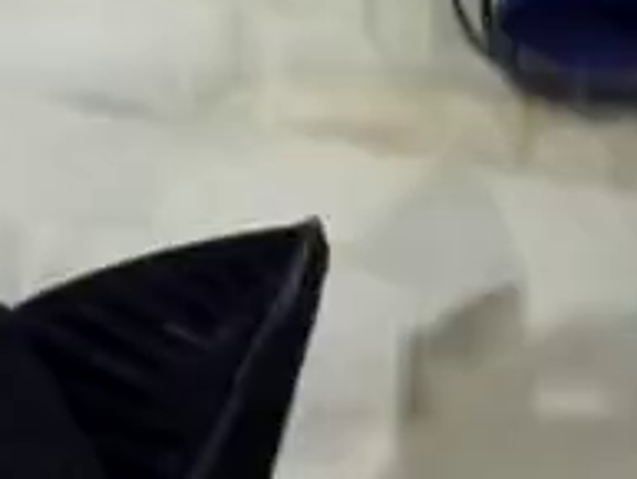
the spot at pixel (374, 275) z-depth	17 inches.
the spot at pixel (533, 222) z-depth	17 inches.
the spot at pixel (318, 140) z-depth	18 inches.
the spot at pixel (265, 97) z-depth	18 inches.
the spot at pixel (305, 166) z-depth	18 inches.
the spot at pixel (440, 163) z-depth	17 inches.
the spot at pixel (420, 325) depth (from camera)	17 inches.
